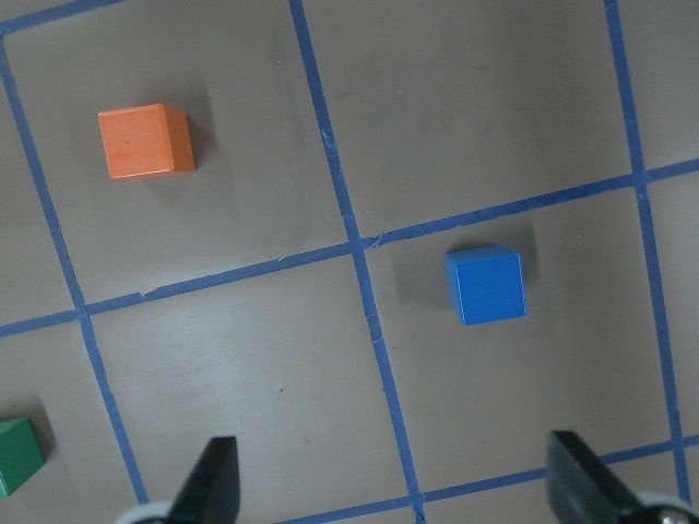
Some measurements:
Calling sorted(objects, key=lambda o: o.y) on pixel coordinates with y pointing down, which is first, the blue block @ 484,275 or the green block @ 20,455?
Answer: The blue block.
From the camera's view, to catch the blue block @ 484,275 before it topples sideways into the green block @ 20,455, put the support on its left or right side?
Answer: Left.
If someone pokes the right side of the green block @ 20,455 from the camera's perspective, does it slide closer or farther with respect to the blue block @ 484,275?
Answer: Farther.
